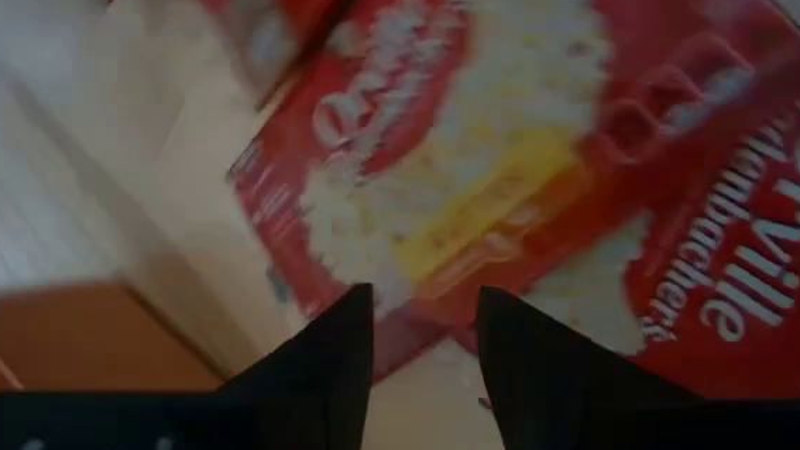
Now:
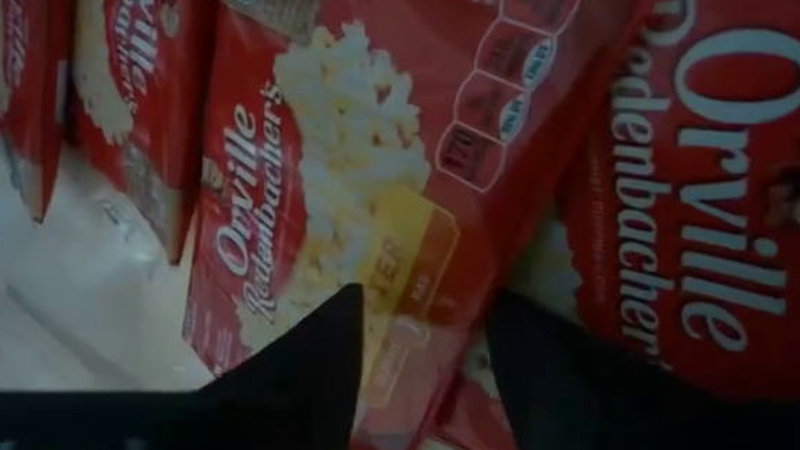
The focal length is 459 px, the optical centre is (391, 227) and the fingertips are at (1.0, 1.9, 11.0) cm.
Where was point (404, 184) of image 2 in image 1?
[555, 131]
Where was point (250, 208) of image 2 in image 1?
[380, 88]
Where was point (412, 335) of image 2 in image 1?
[495, 251]
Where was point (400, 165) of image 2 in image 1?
[562, 114]
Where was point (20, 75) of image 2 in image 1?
out of view
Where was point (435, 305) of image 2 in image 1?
[534, 233]
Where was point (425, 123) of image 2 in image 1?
[606, 89]
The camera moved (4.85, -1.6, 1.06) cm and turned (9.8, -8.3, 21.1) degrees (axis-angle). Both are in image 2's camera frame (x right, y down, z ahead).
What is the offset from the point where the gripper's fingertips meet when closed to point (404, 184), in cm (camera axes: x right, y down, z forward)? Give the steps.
Match in image 1: (555, 131)
Lens distortion: small
Corrected for the turn = (555, 131) rotated by (-9.8, 8.3, -21.1) degrees = (593, 140)
Parallax in x = 593 − 404 = 189 px
Pixels from centre = 593 − 391 = 202 px
Depth = (focal length × move right − pixels from centre × move ahead) / parallax = (459 × 4.85 − 202 × 1.06) / 189 = (2226.15 − 214.12) / 189 = 2012.03 / 189 = 10.6 cm
Right of the camera = (x − centre x) × depth / focal length = (404 − 391) × 10.6 / 459 = 0.3 cm
Down from the camera = (y − centre y) × depth / focal length = (184 − 227) × 10.6 / 459 = -1.0 cm
From the fingertips = (right, down, depth) − fingertips = (0.3, -1.0, 10.6) − (1.0, 1.9, 11.0) = (-0.7, -2.9, -0.4) cm
Would closing now pinch that exact spot? no
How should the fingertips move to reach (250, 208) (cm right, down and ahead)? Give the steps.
Match in image 1: (380, 88)
Lens distortion: small
Corrected for the turn = (380, 88) rotated by (-9.8, 8.3, -21.1) degrees = (411, 169)
Parallax in x = 411 − 250 = 161 px
Pixels from centre = 411 − 391 = 20 px
Depth = (focal length × move right − pixels from centre × move ahead) / parallax = (459 × 4.85 − 20 × 1.06) / 161 = (2226.15 − 21.2) / 161 = 2204.95 / 161 = 13.7 cm
Right of the camera = (x − centre x) × depth / focal length = (250 − 391) × 13.7 / 459 = -4.2 cm
Down from the camera = (y − centre y) × depth / focal length = (208 − 227) × 13.7 / 459 = -0.6 cm
From the fingertips = (right, down, depth) − fingertips = (-4.2, -0.6, 13.7) − (1.0, 1.9, 11.0) = (-5.2, -2.5, 2.7) cm
Would closing now pinch that exact spot? no
